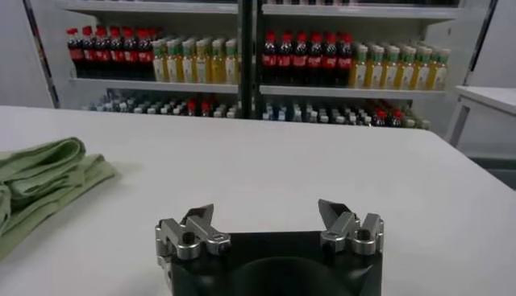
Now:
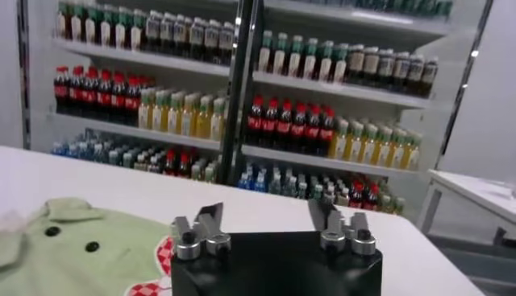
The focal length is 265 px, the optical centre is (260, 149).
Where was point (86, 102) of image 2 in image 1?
[102, 62]
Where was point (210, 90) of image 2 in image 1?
[221, 33]
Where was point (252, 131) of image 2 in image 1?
[268, 69]
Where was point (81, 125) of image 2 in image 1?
[102, 86]
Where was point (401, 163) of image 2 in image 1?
[426, 84]
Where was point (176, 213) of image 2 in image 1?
[209, 147]
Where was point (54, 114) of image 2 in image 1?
[75, 79]
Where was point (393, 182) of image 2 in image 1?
[417, 105]
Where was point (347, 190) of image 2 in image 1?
[369, 118]
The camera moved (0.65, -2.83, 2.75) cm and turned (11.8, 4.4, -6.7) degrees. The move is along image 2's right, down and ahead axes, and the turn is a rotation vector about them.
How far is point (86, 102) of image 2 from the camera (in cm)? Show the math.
Match in image 1: (102, 62)
Lens distortion: small
Without the rotation = (102, 62) rotated by (-11.8, -4.4, 6.7) degrees = (91, 98)
Disparity in x = 91 − 86 = 5 px, too small to triangulate
Estimated depth ≈ 131.2 cm
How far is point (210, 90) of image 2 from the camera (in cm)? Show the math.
Match in image 1: (221, 33)
Lens distortion: small
Without the rotation = (221, 33) rotated by (-11.8, -4.4, 6.7) degrees = (213, 88)
Disparity in x = 213 − 210 = 3 px, too small to triangulate
Estimated depth ≈ 157.3 cm
